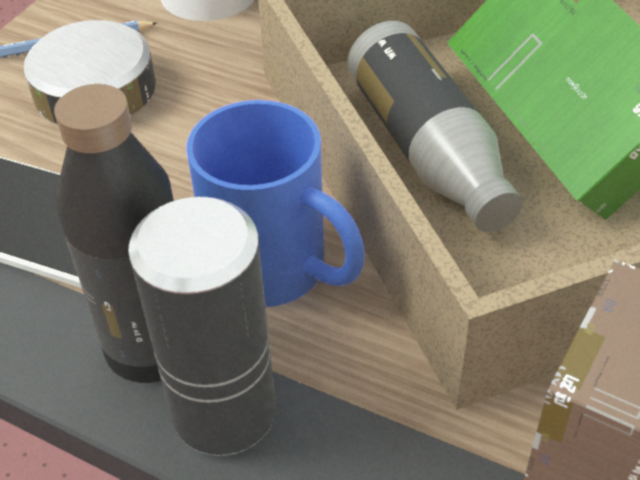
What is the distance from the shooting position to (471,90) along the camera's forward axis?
655mm

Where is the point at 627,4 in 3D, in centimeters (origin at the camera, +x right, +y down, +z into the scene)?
(23.4, -17.9, 72.0)

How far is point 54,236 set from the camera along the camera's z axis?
1.847 ft

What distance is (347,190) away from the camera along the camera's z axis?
0.56 m

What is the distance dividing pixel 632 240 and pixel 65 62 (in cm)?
38.1

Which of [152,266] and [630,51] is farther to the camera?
[630,51]

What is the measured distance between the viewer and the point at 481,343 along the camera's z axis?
1.470ft

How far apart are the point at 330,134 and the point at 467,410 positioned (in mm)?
180

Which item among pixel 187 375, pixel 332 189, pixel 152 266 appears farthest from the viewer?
pixel 332 189

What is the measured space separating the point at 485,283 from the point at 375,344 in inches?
2.95

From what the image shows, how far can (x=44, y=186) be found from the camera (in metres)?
0.59

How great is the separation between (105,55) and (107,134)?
10.49 inches

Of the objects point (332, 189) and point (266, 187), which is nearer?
point (266, 187)

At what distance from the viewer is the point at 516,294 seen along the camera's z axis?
1.438 ft

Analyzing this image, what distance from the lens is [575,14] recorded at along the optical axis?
1.911 feet

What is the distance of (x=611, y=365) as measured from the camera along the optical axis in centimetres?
31.7

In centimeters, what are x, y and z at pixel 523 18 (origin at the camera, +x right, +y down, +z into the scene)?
(13.1, -14.2, 60.9)
